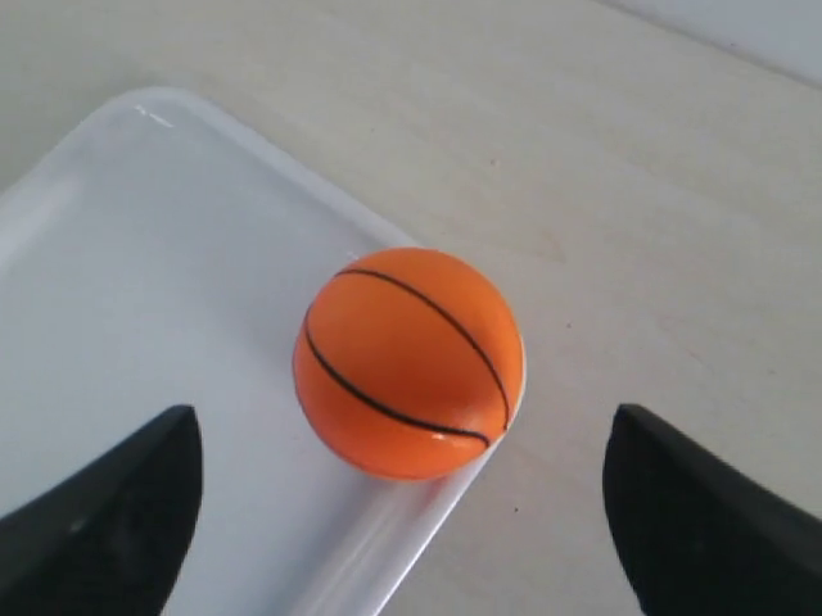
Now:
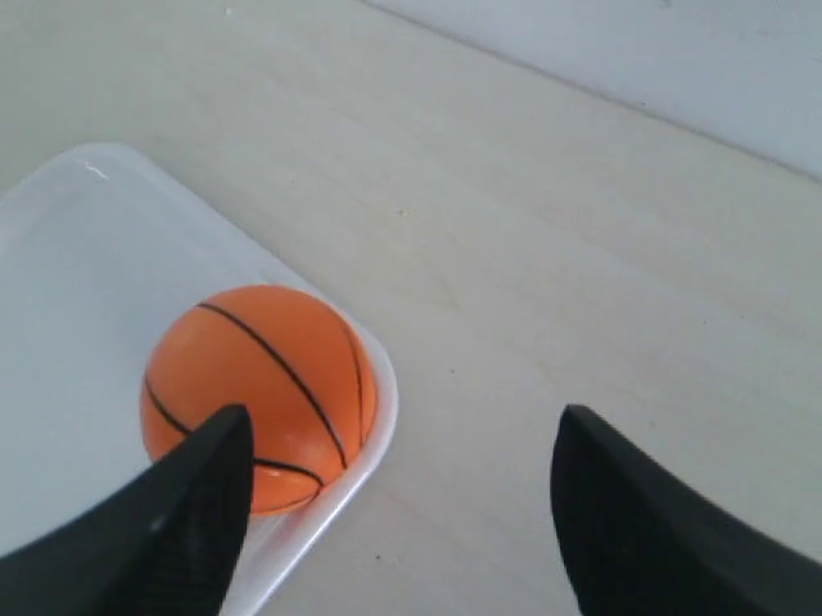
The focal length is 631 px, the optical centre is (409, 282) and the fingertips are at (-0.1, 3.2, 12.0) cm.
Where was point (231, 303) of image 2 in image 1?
[392, 269]
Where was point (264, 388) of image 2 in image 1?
[446, 354]
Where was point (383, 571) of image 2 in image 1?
[519, 522]
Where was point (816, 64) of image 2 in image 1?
out of view
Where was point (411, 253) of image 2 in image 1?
[506, 203]
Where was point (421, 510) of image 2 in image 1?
[555, 463]
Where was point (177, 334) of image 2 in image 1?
[340, 298]
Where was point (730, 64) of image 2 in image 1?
out of view
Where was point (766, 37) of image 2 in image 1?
out of view
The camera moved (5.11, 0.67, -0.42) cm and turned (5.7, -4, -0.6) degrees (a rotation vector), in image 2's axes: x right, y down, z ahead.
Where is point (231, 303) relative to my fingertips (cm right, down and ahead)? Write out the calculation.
Same point in image 1: (392, 269)
Lens distortion: small
Corrected for the turn = (392, 269) rotated by (-5.7, 4, 0.6) degrees = (436, 332)
Shift in x = 436 − 231 = 205 px
Pixels from centre = 436 − 409 = 27 px
Depth = (focal length × move right − pixels from centre × move ahead) / shift = (631 × 5.11 − 27 × (-0.42)) / 205 = (3224.41 − (-11.34)) / 205 = 3235.75 / 205 = 15.8 cm
Right of the camera = (x − centre x) × depth / focal length = (231 − 409) × 15.8 / 631 = -4.5 cm
Down from the camera = (y − centre y) × depth / focal length = (303 − 282) × 15.8 / 631 = 0.5 cm
From the fingertips = (right, down, depth) − fingertips = (-4.5, 0.5, 15.8) − (-0.1, 3.2, 12.0) = (-4.4, -2.7, 3.8) cm
Between the fingers? no
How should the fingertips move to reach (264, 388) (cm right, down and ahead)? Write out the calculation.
Same point in image 1: (446, 354)
Lens distortion: small
Corrected for the turn = (446, 354) rotated by (-5.7, 4, 0.6) degrees = (490, 420)
Shift in x = 490 − 264 = 226 px
Pixels from centre = 490 − 409 = 81 px
Depth = (focal length × move right − pixels from centre × move ahead) / shift = (631 × 5.11 − 81 × (-0.42)) / 226 = (3224.41 − (-34.02)) / 226 = 3258.43 / 226 = 14.4 cm
Right of the camera = (x − centre x) × depth / focal length = (264 − 409) × 14.4 / 631 = -3.3 cm
Down from the camera = (y − centre y) × depth / focal length = (388 − 282) × 14.4 / 631 = 2.4 cm
From the fingertips = (right, down, depth) − fingertips = (-3.3, 2.4, 14.4) − (-0.1, 3.2, 12.0) = (-3.2, -0.8, 2.4) cm
Between the fingers? no
